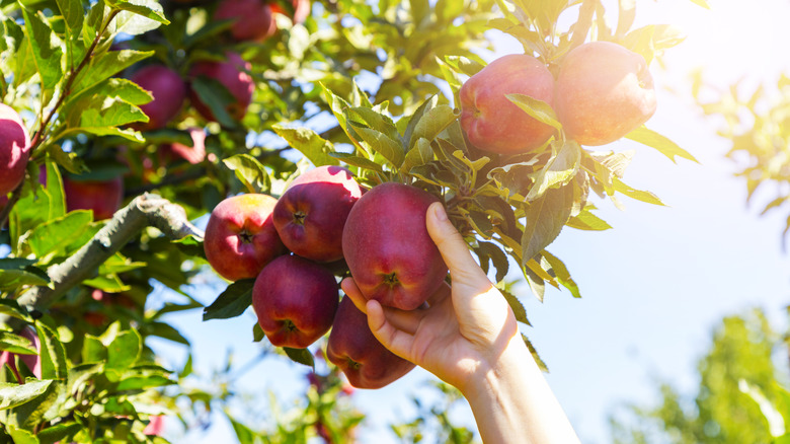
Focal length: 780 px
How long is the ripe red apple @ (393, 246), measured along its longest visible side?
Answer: Around 83mm.
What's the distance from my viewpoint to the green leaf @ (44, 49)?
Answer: Around 580mm.
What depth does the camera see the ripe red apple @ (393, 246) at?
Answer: Around 501mm.
